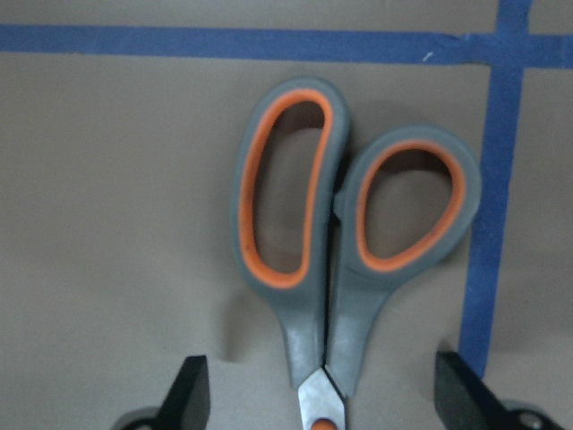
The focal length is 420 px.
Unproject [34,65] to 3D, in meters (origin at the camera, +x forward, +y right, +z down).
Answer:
(0.154, -0.094, -0.056)

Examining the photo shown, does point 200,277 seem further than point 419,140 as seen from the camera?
Yes

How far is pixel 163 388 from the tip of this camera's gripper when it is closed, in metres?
0.061

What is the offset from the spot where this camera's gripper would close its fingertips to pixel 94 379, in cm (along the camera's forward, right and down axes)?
(0.6, -9.0, 0.8)

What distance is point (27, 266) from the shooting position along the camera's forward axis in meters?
0.165

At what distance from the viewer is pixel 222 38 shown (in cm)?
14.2

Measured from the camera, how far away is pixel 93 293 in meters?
0.162

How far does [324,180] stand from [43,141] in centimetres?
10.8

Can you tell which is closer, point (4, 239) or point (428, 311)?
point (428, 311)

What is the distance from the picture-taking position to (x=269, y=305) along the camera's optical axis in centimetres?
14.4

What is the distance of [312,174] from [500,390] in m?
0.099

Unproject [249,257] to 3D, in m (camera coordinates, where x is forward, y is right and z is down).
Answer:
(0.143, -0.013, 0.014)

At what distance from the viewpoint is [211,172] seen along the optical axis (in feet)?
0.488

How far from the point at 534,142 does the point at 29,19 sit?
0.182m

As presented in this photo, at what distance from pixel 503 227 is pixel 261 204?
8.1cm

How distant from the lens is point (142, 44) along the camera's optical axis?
0.147 metres

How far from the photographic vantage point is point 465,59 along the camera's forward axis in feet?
0.433

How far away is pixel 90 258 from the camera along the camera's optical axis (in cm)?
16.0

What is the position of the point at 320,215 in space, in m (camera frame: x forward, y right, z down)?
(0.138, 0.011, 0.000)

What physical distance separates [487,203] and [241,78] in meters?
0.093

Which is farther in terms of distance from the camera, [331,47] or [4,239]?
[4,239]

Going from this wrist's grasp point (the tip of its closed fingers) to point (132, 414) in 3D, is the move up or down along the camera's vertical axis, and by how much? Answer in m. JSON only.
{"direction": "down", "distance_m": 0.021}

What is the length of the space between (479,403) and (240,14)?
0.461 ft

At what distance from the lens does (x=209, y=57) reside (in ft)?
0.472

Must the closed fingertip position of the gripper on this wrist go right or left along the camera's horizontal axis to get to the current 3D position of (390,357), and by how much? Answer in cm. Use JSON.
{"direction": "right", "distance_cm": 2.4}
